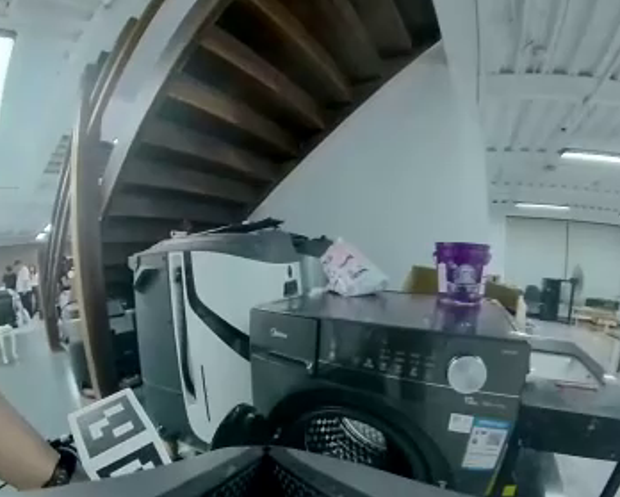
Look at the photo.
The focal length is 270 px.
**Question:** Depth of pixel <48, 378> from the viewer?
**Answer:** 1.53 meters

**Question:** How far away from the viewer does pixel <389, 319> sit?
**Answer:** 0.52 meters

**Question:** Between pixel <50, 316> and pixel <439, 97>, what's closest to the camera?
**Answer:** pixel <439, 97>

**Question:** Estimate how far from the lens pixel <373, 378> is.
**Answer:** 0.47 meters

